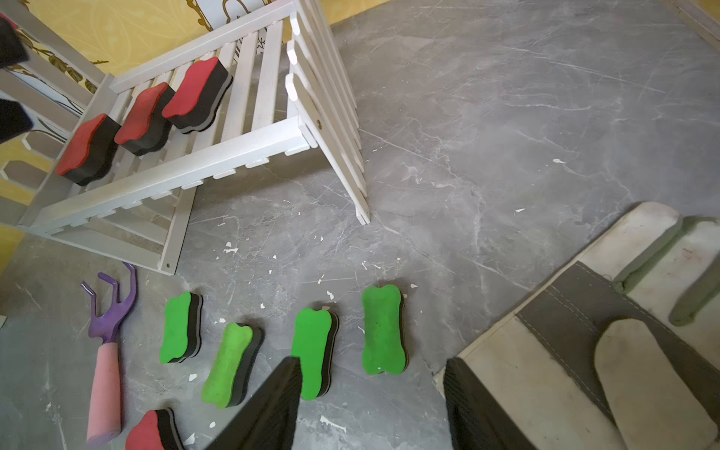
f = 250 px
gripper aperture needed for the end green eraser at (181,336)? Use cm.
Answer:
4.2 centimeters
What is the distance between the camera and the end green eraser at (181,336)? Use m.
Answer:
0.286 meters
